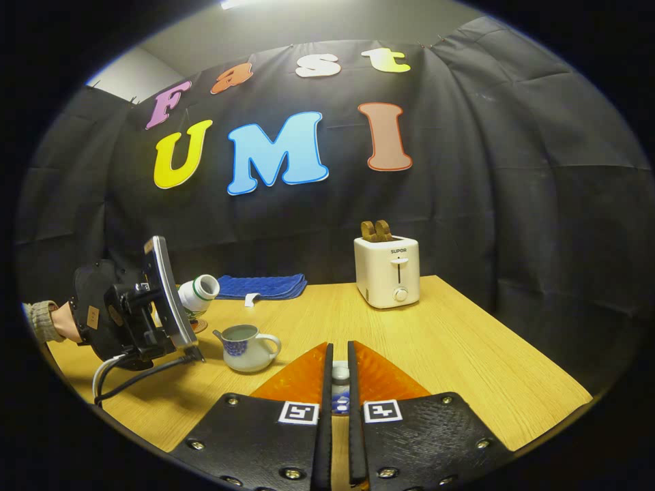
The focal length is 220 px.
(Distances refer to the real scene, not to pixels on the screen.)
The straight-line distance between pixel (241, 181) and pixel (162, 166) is 18.2 inches.
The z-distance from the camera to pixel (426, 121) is 25.0 inches.
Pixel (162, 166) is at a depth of 27.9 inches.
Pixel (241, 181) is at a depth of 28.1 inches.
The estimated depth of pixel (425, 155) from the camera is 26.0 inches.
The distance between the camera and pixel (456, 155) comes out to 23.5 inches.
